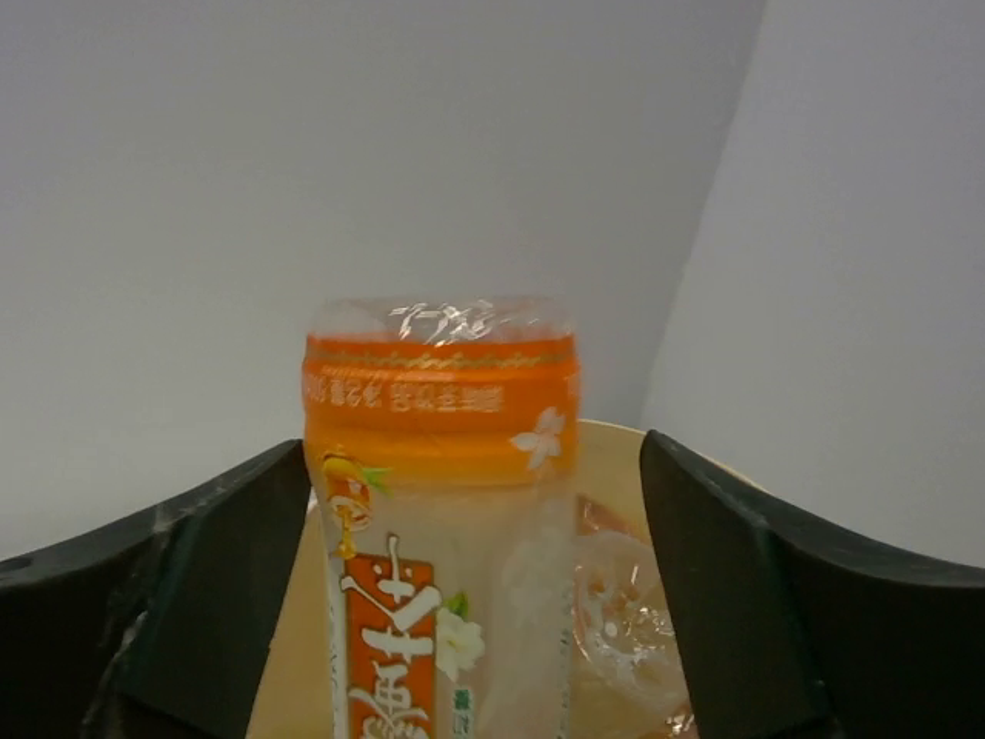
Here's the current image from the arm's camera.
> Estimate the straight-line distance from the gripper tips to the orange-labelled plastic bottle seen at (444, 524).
~3.3 cm
